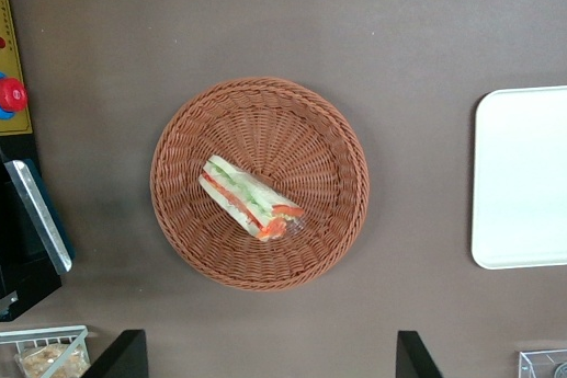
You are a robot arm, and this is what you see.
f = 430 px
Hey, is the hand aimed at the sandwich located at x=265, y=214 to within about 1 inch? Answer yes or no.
no

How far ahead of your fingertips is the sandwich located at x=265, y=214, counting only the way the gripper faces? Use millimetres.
around 347 millimetres

